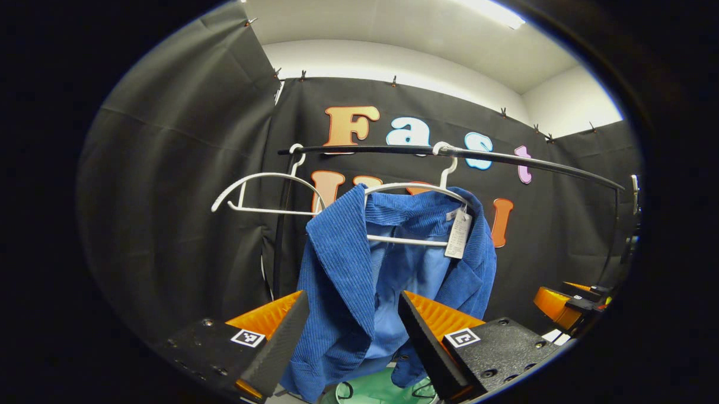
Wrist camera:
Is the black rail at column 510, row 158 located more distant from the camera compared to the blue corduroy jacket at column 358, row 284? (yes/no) Yes
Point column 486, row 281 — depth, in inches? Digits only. 11.5
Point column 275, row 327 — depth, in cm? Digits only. 7.7
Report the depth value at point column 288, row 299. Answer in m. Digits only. 0.120
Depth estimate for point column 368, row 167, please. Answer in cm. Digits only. 88.2
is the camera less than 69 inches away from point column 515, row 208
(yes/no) Yes
